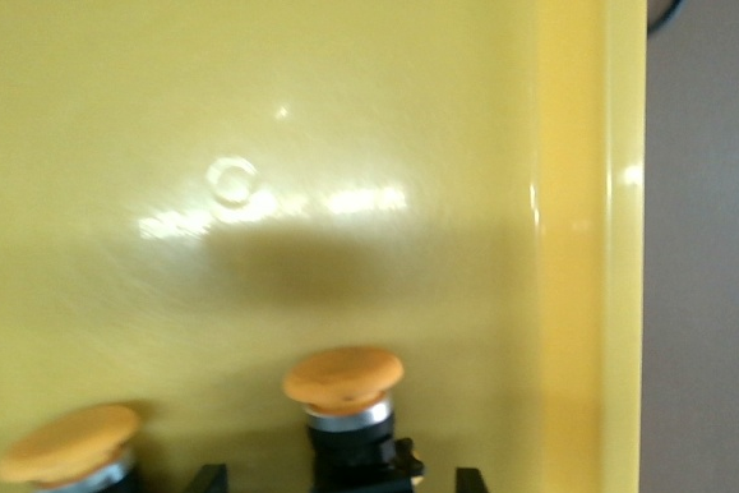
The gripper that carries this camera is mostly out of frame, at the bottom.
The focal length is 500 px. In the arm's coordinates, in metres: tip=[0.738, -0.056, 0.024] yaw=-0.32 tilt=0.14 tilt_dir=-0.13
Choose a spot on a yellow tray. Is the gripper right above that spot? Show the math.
Yellow tray: pixel (349, 190)
Spot straight below the gripper: (344, 488)
Gap right in the image ≈ 0.004 m
Gap up in the image ≈ 0.099 m
Image right, in the arm's axes = (cos(yaw), sin(yaw)) = (cos(-0.32), sin(-0.32)) = (0.949, -0.315)
Image up, in the arm's axes = (-sin(yaw), cos(yaw)) = (0.315, 0.949)
Move = gap right * image right + gap up * image up = 0.004 * (0.949, -0.315) + 0.099 * (0.315, 0.949) = (0.035, 0.093) m
New position = tip + move = (0.738, -0.056) + (0.035, 0.093) = (0.773, 0.037) m
Distance to move = sqrt(0.035^2 + 0.093^2) = 0.099 m
Lined up (within 0.02 m)? 0.099 >= 0.02, so no
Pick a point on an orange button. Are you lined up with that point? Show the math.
Orange button: pixel (343, 383)
Spot straight below the gripper: (344, 488)
Gap right in the image ≈ -0.001 m
Gap up in the image ≈ 0.037 m
Image right, in the arm's axes = (cos(yaw), sin(yaw)) = (cos(-0.32), sin(-0.32)) = (0.949, -0.315)
Image up, in the arm's axes = (-sin(yaw), cos(yaw)) = (0.315, 0.949)
Move = gap right * image right + gap up * image up = -0.001 * (0.949, -0.315) + 0.037 * (0.315, 0.949) = (0.011, 0.035) m
New position = tip + move = (0.738, -0.056) + (0.011, 0.035) = (0.749, -0.021) m
Distance to move = sqrt(0.011^2 + 0.035^2) = 0.037 m
Lined up (within 0.02 m)? 0.037 >= 0.02, so no
